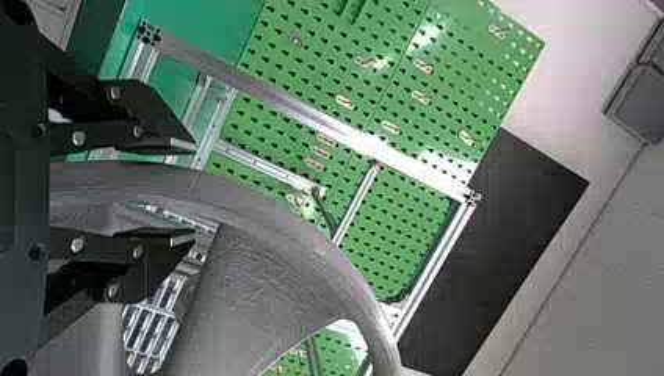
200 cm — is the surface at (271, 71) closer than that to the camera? yes
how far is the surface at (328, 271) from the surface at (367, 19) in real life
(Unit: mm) 1200
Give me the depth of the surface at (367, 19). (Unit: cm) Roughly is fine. 117
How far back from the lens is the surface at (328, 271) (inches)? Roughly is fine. 6
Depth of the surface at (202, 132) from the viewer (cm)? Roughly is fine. 107
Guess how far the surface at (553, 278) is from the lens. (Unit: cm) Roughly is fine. 175
